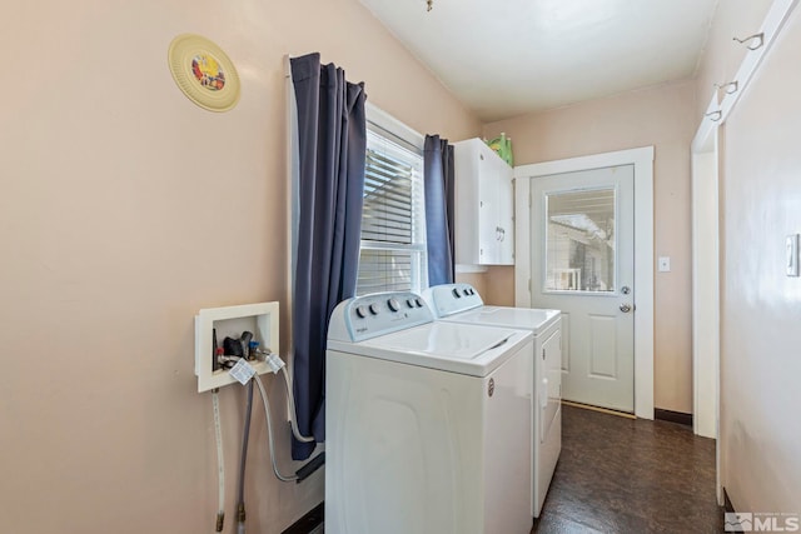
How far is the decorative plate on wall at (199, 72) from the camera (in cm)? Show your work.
Opposite edges: (176, 36), (231, 109)
Real span ≈ 30.7 cm
Span in the image = √((231 − 176)² + (109 − 36)²) = 91 px
Focal length ≈ 340 px
Depth = focal length × real span / span in the image = 340 × 30.7 / 91 = 114.7 cm
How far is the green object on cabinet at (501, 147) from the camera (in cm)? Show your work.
Opposite edges: (486, 140), (513, 165)
Real span ≈ 32.3 cm
Span in the image = √((513 − 486)² + (165 − 140)²) = 37 px
Depth = focal length × real span / span in the image = 340 × 32.3 / 37 = 296.8 cm
